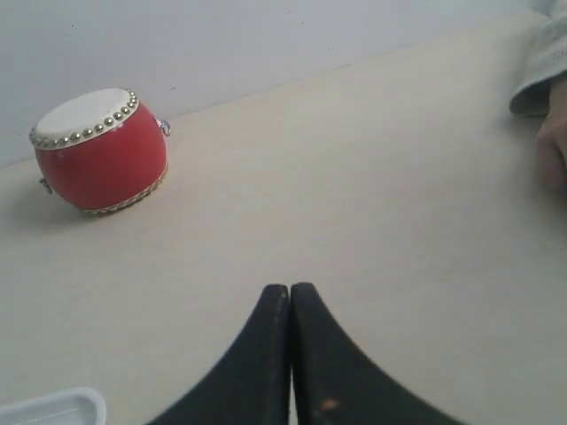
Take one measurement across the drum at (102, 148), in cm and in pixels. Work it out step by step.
True size ≈ 14.2 cm
Endpoints: (88, 93), (119, 209)
Size in pixels = sqrt((119 - 88)^2 + (209 - 93)^2) = 120 px
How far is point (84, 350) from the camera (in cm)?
34.5
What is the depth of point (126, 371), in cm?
32.1
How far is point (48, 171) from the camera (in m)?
0.460
